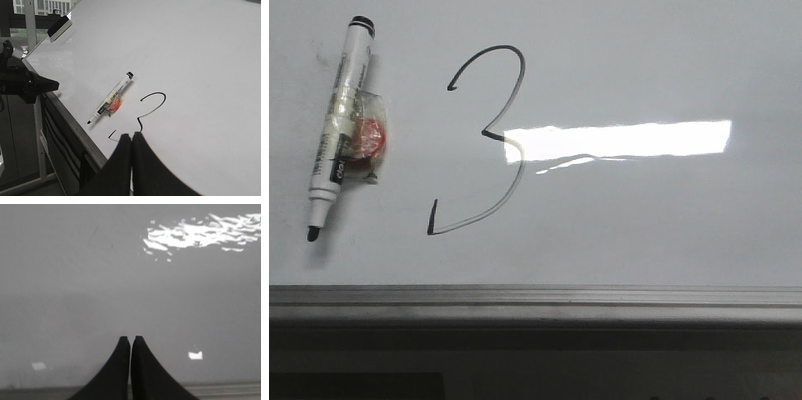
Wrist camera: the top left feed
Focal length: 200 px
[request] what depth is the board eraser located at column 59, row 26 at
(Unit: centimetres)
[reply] Roughly 80.8 cm from the viewpoint.
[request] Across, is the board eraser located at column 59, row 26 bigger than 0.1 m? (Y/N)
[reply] N
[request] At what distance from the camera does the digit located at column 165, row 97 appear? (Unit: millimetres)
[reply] Its depth is about 361 mm.
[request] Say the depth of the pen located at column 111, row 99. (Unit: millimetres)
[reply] 405 mm from the camera.
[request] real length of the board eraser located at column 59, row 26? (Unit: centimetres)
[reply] My estimate is 10.6 cm.
